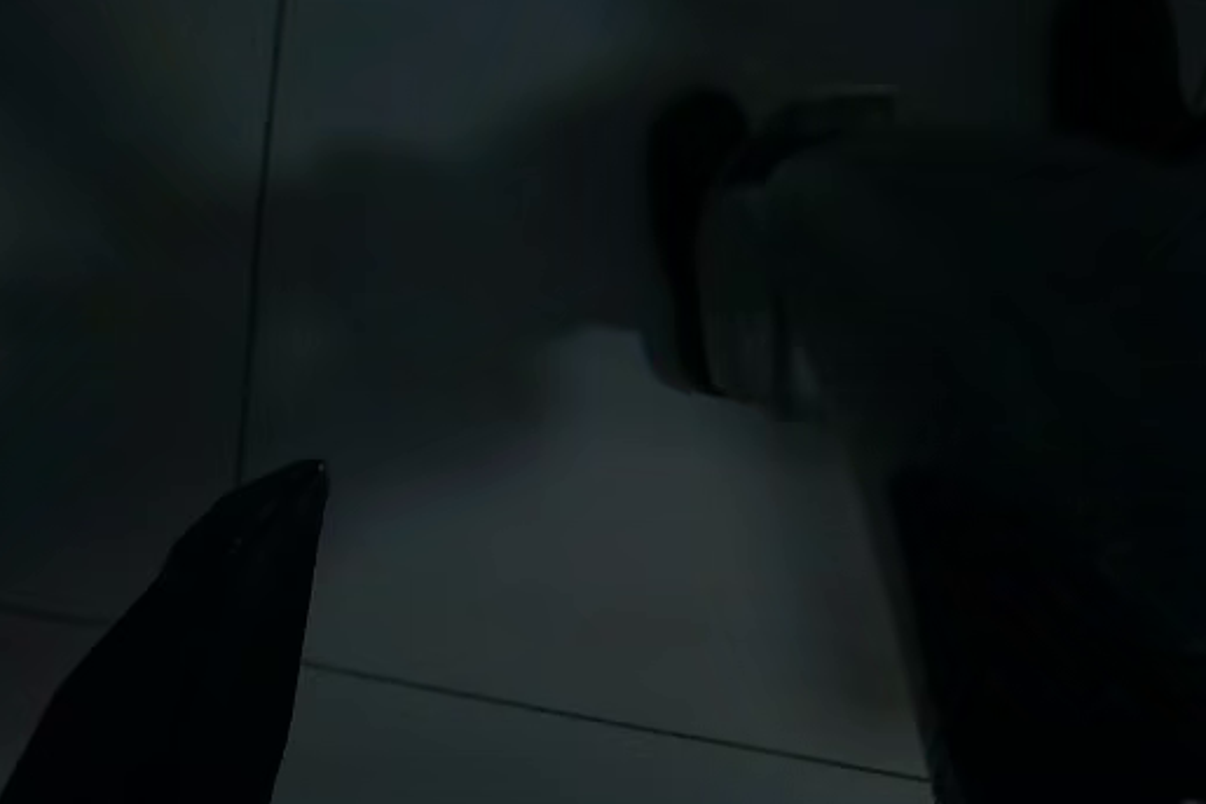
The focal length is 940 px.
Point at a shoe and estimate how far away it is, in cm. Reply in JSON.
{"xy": [1115, 66], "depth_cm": 50.2}
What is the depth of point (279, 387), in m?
0.563
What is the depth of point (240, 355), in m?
0.568
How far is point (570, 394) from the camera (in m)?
0.560
